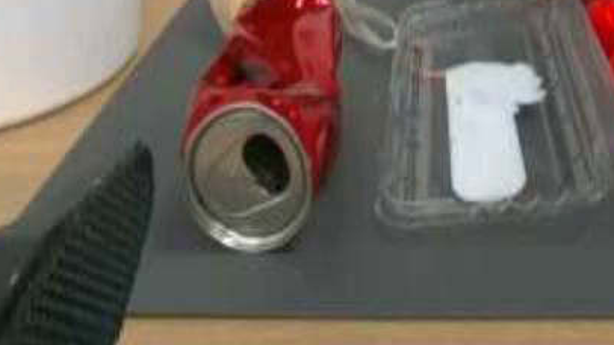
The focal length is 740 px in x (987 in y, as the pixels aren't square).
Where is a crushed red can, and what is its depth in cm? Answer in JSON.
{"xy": [263, 126], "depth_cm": 29.6}
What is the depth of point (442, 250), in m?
0.31
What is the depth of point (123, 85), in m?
0.46
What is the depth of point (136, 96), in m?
0.45
